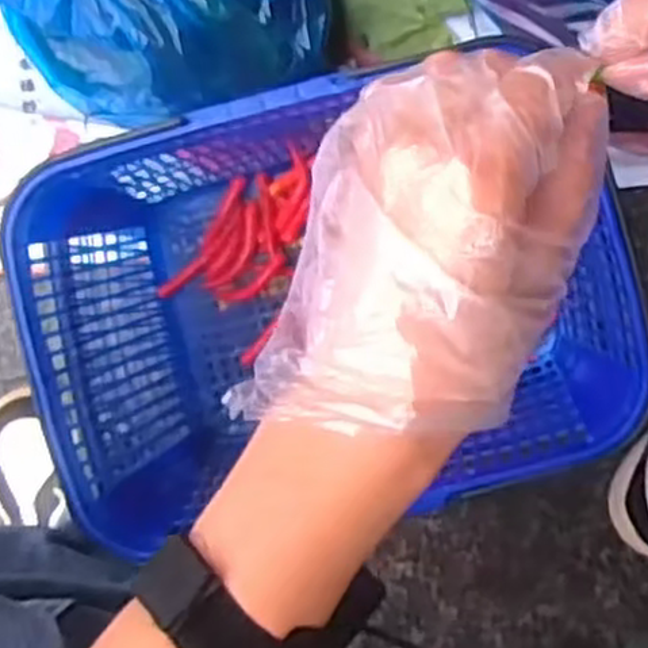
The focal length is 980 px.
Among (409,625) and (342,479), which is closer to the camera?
(342,479)

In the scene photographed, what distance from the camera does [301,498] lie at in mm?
309

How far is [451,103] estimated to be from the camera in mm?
303

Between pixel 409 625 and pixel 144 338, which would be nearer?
pixel 144 338

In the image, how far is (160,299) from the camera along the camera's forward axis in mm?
700

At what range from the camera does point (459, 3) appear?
736mm

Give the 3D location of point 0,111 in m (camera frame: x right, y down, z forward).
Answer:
(-0.244, -0.161, 0.740)

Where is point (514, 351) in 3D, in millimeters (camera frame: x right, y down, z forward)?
(61, 8, 312)

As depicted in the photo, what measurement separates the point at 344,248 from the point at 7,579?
30.2cm

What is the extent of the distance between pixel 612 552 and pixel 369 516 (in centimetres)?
50.4

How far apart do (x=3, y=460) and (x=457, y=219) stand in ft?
1.703

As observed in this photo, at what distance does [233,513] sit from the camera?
1.047 feet

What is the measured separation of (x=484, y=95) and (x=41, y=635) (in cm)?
26.9

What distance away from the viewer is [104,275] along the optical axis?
64.4cm

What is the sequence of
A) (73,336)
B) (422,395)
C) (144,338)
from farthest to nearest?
(144,338)
(73,336)
(422,395)

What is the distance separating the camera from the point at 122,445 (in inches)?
24.97

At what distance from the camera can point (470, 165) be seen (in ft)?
0.949

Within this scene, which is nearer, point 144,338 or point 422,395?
point 422,395

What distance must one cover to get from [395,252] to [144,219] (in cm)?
39.8

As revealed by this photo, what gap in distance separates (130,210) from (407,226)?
0.390 meters

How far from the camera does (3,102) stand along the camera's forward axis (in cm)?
74.1

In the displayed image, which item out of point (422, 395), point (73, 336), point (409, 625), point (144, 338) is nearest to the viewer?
point (422, 395)

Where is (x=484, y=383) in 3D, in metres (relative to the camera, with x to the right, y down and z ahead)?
(0.051, 0.018, 0.310)
